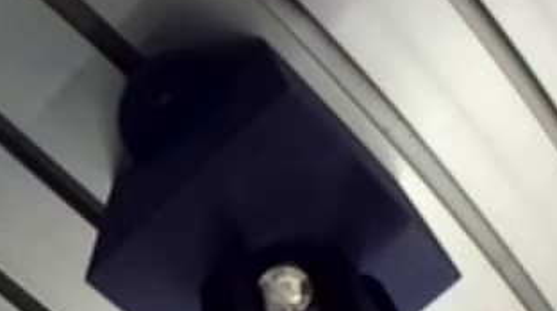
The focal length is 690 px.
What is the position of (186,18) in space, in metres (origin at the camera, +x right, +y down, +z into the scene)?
(-0.030, -0.046, 0.224)

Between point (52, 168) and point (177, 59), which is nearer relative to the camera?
point (177, 59)

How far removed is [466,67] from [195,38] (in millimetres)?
97

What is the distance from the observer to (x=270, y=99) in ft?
0.558

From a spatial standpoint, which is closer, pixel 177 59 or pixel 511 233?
pixel 177 59

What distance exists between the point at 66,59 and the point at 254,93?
0.253ft

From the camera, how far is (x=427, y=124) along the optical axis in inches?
9.71

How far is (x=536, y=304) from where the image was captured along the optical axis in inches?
11.36

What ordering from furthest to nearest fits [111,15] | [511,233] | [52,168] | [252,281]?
[511,233], [52,168], [111,15], [252,281]

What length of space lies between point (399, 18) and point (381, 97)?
0.030 metres

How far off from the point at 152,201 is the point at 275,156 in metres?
0.037

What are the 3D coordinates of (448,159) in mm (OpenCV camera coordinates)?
(64, 1, 252)

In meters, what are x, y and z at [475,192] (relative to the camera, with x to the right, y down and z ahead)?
(0.077, 0.013, 0.258)

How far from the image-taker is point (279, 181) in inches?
6.78

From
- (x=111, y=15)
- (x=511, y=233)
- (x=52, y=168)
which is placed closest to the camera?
(x=111, y=15)

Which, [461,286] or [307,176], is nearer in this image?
[307,176]

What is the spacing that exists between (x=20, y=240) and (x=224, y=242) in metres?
0.107

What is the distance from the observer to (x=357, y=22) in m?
0.231

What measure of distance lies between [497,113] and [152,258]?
0.469 feet

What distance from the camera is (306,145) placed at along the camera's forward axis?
17.0 centimetres

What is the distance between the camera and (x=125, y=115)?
0.222 metres

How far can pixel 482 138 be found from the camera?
9.88 inches

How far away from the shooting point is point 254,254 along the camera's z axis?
7.00 inches
